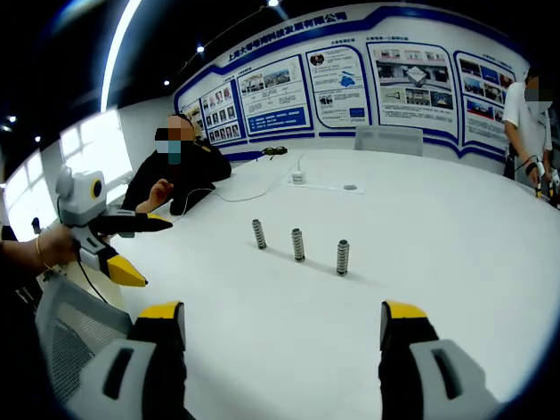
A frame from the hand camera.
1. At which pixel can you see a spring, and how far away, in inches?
(298, 245), 11 inches
